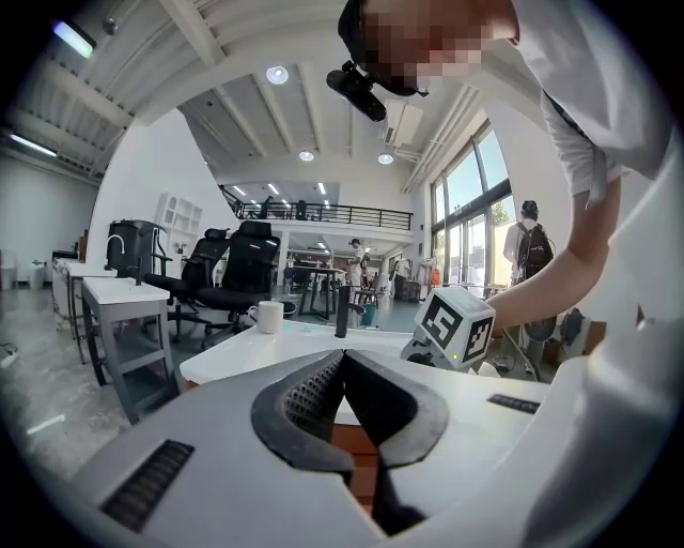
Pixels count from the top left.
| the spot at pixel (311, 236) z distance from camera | 6.85 meters. |
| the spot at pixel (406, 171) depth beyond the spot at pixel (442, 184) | 1.62 meters. |
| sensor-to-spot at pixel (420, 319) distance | 0.23 meters. |
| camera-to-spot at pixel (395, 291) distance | 6.01 meters. |
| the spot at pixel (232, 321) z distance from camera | 1.17 meters. |
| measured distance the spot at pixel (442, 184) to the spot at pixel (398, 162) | 2.31 meters. |
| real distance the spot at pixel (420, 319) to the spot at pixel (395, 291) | 6.15 meters. |
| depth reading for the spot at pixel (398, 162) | 5.83 meters. |
